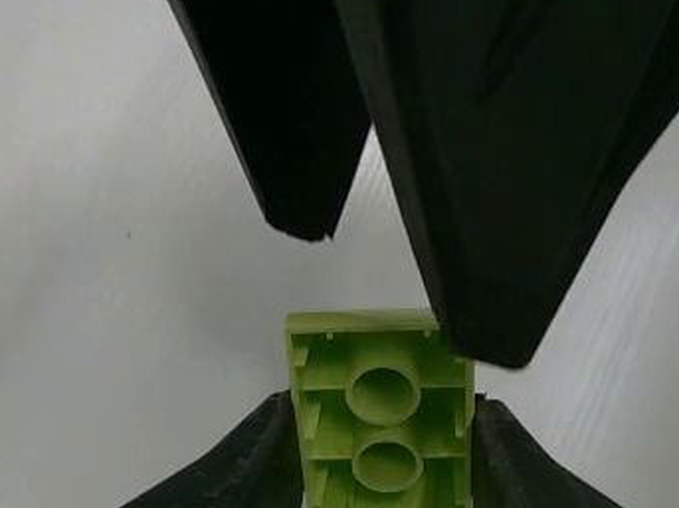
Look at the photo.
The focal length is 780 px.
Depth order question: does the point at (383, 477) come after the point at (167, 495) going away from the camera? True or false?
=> true
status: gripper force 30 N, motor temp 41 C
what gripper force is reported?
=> 30 N
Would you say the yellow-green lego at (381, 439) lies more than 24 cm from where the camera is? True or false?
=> false
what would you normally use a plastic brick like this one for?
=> It clips together with other bricks to build toys and models.
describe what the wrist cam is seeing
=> Dark gripper fingers hold a yellow-green plastic brick with its hollow underside showing, with large black angular parts above and a pale grey surface behind.
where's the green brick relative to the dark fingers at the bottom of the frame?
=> Between them
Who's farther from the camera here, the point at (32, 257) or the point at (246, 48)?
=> the point at (32, 257)
